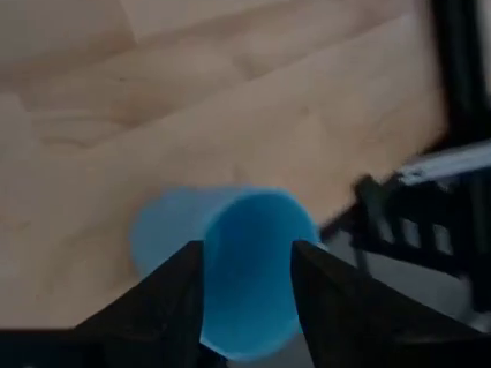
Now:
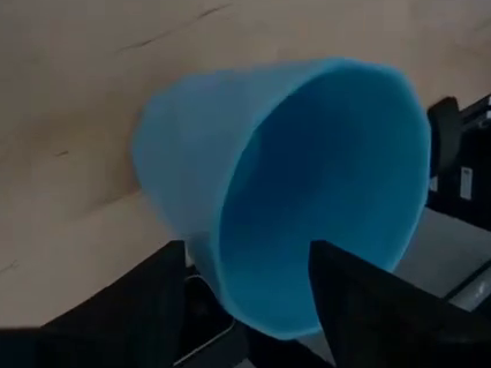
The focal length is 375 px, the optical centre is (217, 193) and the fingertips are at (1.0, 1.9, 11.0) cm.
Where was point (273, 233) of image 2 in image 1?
[236, 294]
